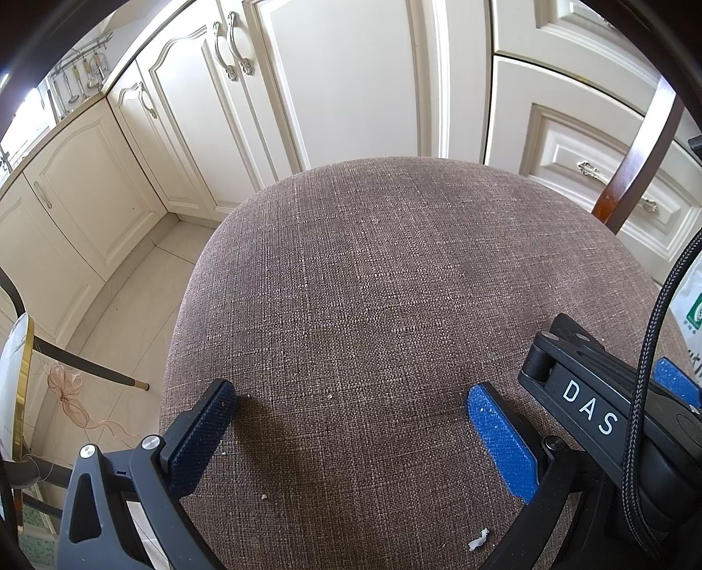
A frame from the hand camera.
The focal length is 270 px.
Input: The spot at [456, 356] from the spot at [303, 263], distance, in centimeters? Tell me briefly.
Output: Estimated: 8 centimetres.
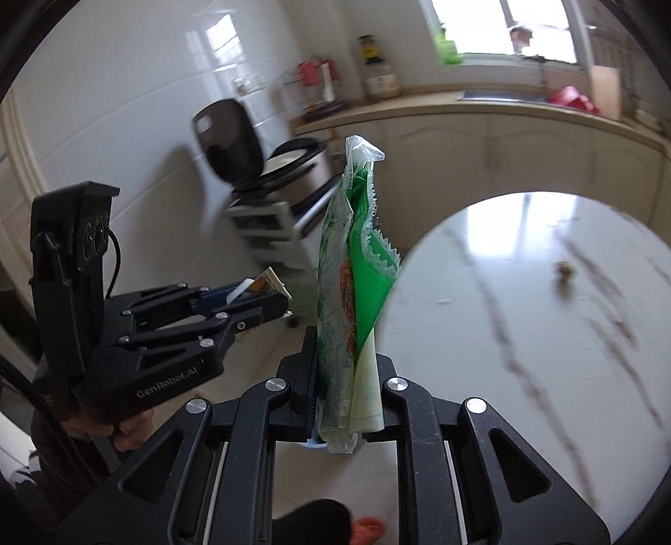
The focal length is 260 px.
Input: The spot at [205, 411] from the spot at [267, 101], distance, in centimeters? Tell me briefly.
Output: Estimated: 121 centimetres.
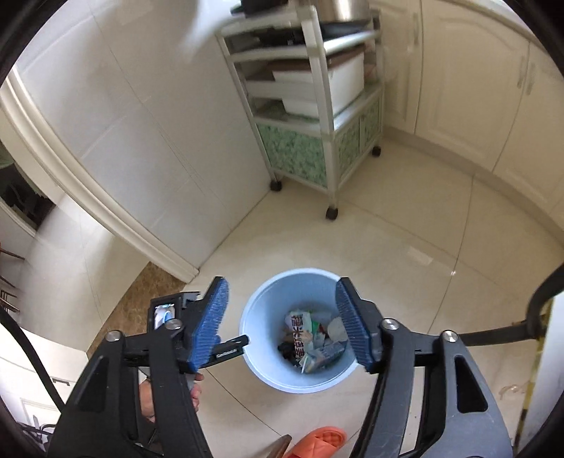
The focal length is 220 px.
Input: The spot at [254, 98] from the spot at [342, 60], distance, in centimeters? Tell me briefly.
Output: Estimated: 31 centimetres.
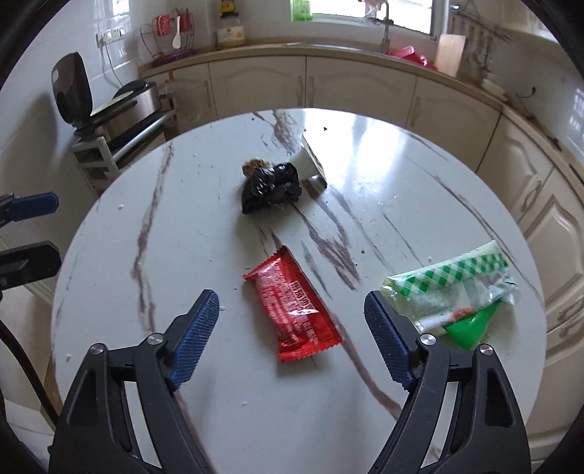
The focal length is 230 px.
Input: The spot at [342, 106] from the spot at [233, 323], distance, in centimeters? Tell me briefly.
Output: Estimated: 87 centimetres.
